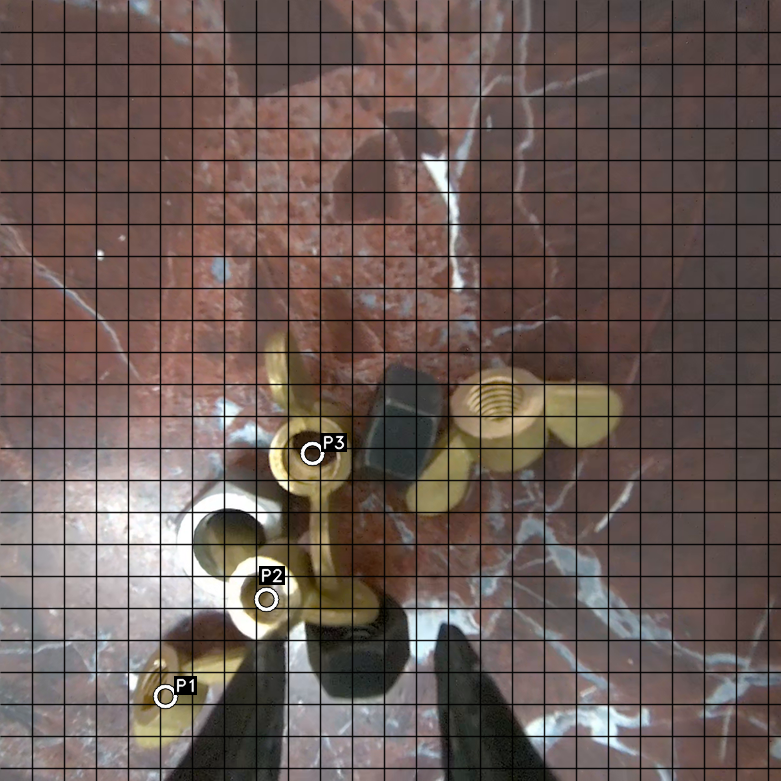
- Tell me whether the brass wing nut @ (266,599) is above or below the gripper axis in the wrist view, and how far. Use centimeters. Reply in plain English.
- 1.4 centimeters up in the tool frame.
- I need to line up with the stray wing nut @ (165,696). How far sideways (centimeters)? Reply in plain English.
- About 4.5 centimeters to the left, I think.
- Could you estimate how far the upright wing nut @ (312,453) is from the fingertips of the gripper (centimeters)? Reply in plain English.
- The upright wing nut @ (312,453) is 4.0 centimeters away.
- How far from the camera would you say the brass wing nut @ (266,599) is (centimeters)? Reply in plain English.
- Maybe 8.8 centimeters.
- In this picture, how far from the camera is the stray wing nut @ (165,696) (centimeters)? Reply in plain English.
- Depth: 10.1 centimeters.
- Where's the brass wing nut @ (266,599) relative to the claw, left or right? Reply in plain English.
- Left for the brass wing nut @ (266,599).
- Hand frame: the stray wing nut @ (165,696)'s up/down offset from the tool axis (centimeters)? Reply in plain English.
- Move 1.5 centimeters down.
